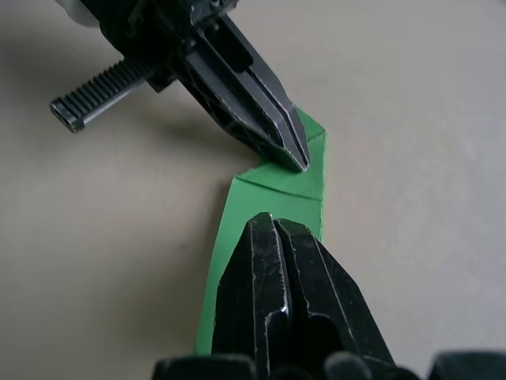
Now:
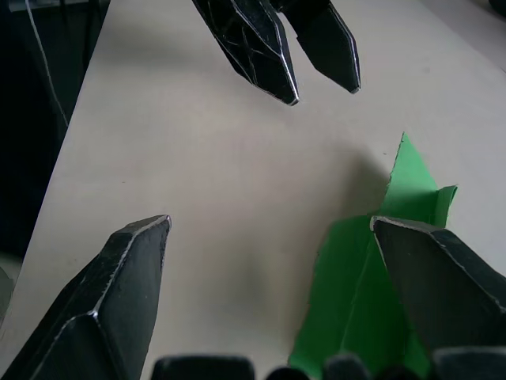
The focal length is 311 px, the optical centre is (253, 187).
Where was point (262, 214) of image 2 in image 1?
[150, 214]
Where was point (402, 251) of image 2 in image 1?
on the gripper
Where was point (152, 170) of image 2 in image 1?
[6, 206]
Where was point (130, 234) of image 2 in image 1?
on the gripper
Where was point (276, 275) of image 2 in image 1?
[177, 283]
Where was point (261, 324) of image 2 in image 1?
[168, 347]
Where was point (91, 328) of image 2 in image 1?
on the gripper
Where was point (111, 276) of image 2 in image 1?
on the gripper
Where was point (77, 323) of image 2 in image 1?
on the gripper
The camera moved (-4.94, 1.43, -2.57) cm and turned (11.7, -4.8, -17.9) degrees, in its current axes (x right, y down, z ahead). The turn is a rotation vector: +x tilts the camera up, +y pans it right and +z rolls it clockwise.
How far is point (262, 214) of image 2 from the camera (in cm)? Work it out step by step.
In image 1: (150, 214)
Lens distortion: small
Corrected for the turn = (150, 214) rotated by (-11.7, 4.8, 17.9) degrees = (162, 248)
Shift in x = 162 - 262 = -100 px
Pixels from centre = 162 - 253 = -91 px
Depth = (focal length × move right - pixels from centre × move ahead) / shift = (311 × (-4.94) - (-91) × (-2.57)) / (-100) = (-1536.34 - 233.87) / (-100) = -1770.21 / (-100) = 17.7 cm
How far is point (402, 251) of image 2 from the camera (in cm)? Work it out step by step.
In image 1: it moves with the camera, so can't triangulate
Depth by eye ≈ 8.6 cm
